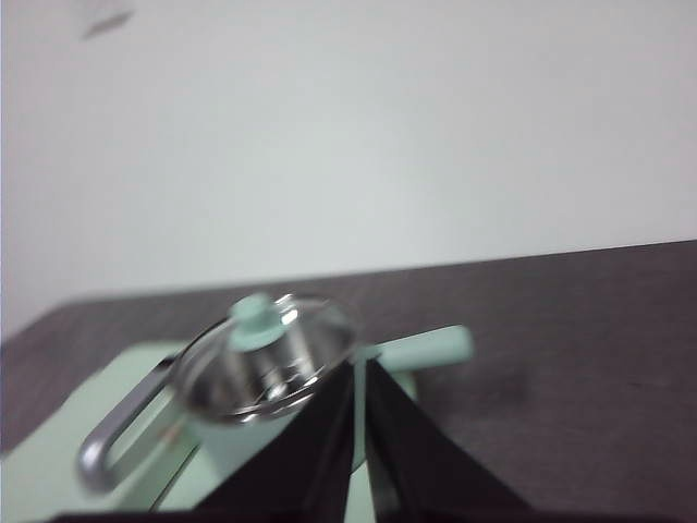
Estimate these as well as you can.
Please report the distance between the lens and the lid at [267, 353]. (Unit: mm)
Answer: 389 millimetres
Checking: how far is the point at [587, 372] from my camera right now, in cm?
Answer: 49.0 centimetres
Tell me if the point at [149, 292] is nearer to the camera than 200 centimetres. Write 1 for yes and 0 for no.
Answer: 1
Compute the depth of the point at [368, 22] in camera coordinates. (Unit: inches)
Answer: 26.0 inches
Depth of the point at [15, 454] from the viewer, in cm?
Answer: 44.7 centimetres
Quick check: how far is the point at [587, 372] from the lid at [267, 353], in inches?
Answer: 12.5 inches
